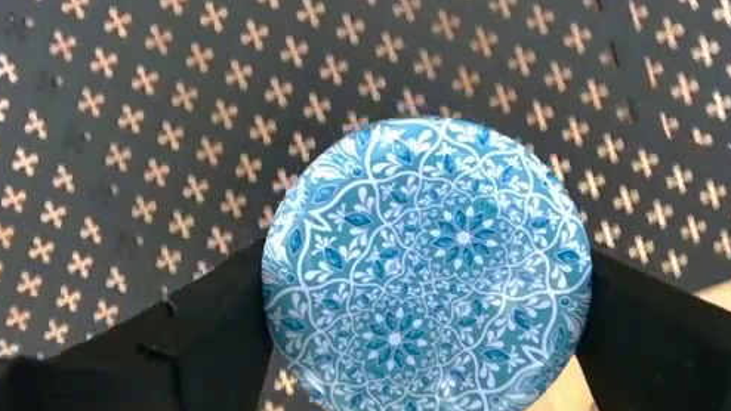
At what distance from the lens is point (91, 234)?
0.137m

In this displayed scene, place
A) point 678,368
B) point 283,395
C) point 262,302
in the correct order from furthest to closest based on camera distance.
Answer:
point 283,395 > point 262,302 > point 678,368

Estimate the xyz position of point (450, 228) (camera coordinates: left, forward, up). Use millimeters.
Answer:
(-15, 85, -4)

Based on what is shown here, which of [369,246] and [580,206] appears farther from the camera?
[580,206]

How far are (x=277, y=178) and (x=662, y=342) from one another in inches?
3.82

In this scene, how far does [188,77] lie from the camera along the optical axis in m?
0.127

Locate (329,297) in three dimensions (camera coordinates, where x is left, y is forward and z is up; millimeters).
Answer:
(6, 87, -16)

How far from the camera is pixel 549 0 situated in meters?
0.123

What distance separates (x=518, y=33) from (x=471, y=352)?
0.277ft

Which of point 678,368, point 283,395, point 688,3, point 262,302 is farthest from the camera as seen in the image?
point 283,395

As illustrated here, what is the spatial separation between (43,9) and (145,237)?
0.065 metres

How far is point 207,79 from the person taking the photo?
0.418ft

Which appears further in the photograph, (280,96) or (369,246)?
(280,96)

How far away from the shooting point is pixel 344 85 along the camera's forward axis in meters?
0.128

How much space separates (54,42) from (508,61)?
12.0cm

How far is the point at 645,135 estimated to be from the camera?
13.1 centimetres

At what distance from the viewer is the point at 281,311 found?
88 millimetres

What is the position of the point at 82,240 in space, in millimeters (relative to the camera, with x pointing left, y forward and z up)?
(80, 137, -10)

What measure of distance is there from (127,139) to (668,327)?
0.426ft

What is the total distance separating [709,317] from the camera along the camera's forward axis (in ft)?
0.228

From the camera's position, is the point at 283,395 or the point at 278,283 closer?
the point at 278,283

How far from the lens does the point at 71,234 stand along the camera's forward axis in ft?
0.448

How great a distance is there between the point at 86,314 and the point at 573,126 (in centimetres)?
14.9
